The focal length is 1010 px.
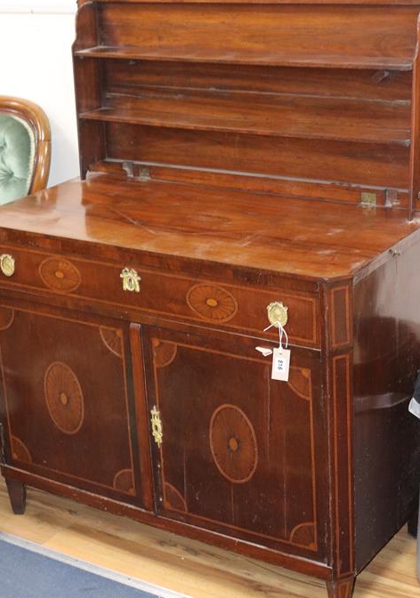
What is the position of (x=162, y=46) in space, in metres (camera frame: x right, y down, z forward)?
(-0.13, -0.71, 2.84)

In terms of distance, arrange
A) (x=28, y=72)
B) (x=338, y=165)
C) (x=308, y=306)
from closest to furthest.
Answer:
(x=308, y=306) → (x=338, y=165) → (x=28, y=72)

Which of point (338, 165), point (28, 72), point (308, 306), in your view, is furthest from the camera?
point (28, 72)

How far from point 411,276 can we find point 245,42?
0.78 meters

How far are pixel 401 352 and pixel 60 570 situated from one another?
1.11 metres

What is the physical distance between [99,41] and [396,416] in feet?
4.49

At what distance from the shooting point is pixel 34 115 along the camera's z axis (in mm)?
3145

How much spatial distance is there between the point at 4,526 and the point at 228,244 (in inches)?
46.2

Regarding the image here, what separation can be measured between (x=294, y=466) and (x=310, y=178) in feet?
2.60

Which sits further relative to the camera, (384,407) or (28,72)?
(28,72)

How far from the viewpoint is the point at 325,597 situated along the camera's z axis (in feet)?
8.66

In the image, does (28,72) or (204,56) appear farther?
(28,72)

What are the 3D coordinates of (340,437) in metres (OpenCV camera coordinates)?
(0.30, 0.32, 2.33)

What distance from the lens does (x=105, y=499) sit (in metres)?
2.80

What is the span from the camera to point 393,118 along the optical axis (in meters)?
2.57

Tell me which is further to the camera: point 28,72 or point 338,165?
point 28,72

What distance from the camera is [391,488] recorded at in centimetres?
261

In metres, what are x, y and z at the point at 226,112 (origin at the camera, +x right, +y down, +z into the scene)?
(0.05, -0.52, 2.80)

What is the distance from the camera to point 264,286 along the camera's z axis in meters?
2.27

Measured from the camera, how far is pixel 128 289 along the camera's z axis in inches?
98.4

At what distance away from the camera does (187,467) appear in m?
2.62

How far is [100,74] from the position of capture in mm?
2974

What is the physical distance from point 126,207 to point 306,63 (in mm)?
610
